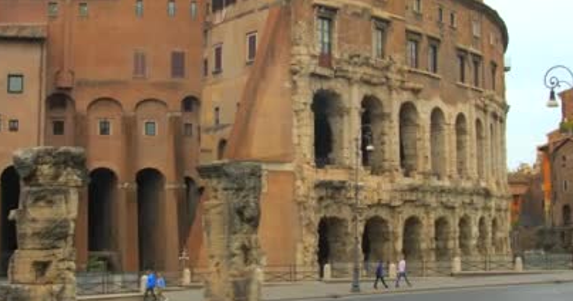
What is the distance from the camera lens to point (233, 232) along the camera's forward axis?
16.6 metres

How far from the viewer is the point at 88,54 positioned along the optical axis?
48.0 metres

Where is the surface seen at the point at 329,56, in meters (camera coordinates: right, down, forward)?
(2.19, -4.85, 42.61)

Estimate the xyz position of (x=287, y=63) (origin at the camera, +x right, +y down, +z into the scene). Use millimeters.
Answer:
(69, -4334, 41110)

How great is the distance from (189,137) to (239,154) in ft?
31.4

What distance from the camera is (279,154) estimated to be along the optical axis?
4046cm

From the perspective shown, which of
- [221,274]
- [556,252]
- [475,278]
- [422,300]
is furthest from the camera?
[556,252]

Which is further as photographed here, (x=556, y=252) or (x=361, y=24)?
(x=556, y=252)

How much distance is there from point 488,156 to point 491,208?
3784 millimetres

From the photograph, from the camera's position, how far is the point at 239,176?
16.7 m

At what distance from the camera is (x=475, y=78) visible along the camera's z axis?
5423cm

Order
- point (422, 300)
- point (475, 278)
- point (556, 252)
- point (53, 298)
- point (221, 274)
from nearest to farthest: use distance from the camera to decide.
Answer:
1. point (53, 298)
2. point (221, 274)
3. point (422, 300)
4. point (475, 278)
5. point (556, 252)

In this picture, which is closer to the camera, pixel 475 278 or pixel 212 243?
pixel 212 243

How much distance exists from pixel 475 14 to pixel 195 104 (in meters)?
19.6

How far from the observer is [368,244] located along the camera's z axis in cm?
4652

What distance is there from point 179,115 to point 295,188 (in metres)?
11.0

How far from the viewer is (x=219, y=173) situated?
1676 centimetres

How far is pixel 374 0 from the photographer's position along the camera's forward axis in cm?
4489

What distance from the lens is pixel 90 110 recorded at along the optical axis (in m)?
47.8

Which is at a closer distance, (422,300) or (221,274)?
(221,274)

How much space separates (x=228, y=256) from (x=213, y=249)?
0.37m

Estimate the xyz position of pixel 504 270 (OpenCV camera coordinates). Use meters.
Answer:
(11.53, 6.37, 44.62)

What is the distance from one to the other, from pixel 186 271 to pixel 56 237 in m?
22.9
